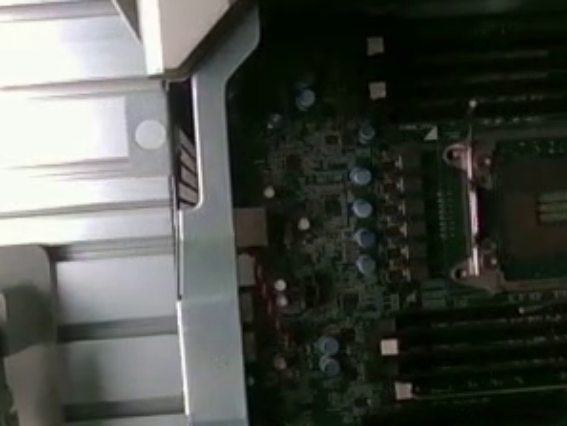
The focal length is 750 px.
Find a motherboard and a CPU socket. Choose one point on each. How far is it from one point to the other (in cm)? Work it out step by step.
Motherboard: pixel (543, 243), depth: about 35.3 cm
CPU socket: pixel (554, 193), depth: about 35.3 cm
Difference in the image plane: about 2.4 cm
Depth difference = 35.3 - 35.3 = 0.0 cm
Distance = sqrt(difference in the image plane^2 + depth difference^2) = sqrt(2.4^2 + 0.0^2) = 2.4 cm
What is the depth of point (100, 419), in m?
0.372
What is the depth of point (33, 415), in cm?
36.6
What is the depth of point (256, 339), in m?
0.345
